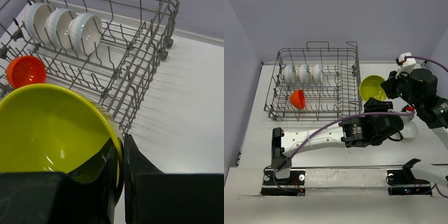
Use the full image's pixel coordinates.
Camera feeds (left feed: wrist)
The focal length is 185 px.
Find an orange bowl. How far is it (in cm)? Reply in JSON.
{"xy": [25, 71], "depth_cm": 52.9}
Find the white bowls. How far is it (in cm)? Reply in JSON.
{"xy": [60, 23], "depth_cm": 52.7}
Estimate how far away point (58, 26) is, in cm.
52.7
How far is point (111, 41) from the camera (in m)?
0.618
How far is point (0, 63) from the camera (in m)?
0.629
